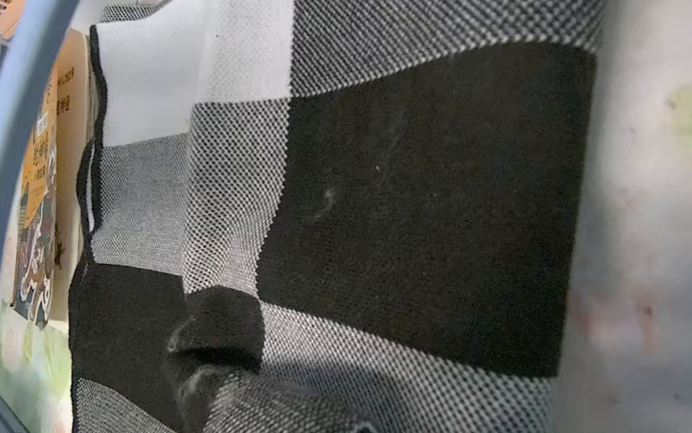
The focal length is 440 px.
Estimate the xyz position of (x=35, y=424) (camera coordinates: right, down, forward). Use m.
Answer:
(-0.281, 0.175, 0.364)

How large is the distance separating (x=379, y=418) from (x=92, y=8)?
12.11 inches

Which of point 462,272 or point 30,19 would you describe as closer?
point 30,19

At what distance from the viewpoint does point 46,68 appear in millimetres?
84

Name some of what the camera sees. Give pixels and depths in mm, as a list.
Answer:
- scarf [422, 181]: 129 mm

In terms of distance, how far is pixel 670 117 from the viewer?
0.377 ft

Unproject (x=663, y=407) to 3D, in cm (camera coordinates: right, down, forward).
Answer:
(7.6, 4.3, 10.6)

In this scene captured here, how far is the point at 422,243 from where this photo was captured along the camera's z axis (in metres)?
0.12

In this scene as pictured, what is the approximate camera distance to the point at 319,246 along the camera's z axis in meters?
0.15

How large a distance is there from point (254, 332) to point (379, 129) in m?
0.09

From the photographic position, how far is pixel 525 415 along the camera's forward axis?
106 mm

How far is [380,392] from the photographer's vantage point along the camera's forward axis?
0.13 m

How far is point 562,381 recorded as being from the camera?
0.12 m

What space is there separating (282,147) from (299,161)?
0.01 meters

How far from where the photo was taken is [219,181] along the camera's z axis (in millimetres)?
188

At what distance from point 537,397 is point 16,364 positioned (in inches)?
19.75

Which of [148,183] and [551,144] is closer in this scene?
[551,144]

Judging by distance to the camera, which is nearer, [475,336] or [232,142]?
[475,336]
